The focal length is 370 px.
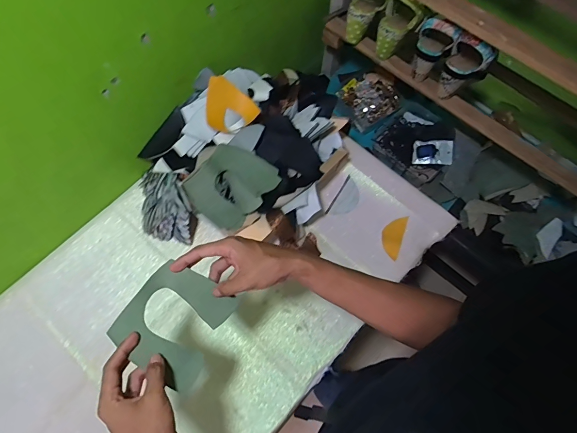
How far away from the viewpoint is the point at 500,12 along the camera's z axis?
3.034ft

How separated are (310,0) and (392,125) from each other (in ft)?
1.285

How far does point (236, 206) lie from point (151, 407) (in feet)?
1.355

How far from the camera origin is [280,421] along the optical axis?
0.700m

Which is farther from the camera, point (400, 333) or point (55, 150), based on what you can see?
point (55, 150)

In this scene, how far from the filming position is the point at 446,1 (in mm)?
680

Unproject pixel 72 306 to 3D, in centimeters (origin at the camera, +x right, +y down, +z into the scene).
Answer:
(-45.2, 18.8, 77.4)

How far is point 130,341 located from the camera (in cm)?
44.9

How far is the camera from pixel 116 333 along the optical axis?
464mm

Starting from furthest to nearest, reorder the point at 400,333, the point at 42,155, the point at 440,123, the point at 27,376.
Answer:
1. the point at 440,123
2. the point at 27,376
3. the point at 42,155
4. the point at 400,333

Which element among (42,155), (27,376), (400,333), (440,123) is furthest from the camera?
(440,123)

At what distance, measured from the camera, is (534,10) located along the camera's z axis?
80.7cm

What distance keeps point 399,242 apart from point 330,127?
30.3 cm

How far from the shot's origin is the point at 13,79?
0.543m

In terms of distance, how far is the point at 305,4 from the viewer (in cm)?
94.6

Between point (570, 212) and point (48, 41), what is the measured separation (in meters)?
1.171

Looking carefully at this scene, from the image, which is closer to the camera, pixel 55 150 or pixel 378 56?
pixel 55 150

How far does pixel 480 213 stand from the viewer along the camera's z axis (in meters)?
0.958

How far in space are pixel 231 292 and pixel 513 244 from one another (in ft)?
2.596

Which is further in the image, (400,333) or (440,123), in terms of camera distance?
(440,123)

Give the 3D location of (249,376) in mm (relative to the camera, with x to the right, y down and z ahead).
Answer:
(-78, 319, 740)

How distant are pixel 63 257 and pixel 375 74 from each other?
3.133 feet

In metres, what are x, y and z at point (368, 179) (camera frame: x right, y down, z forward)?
(0.191, -0.088, 0.884)
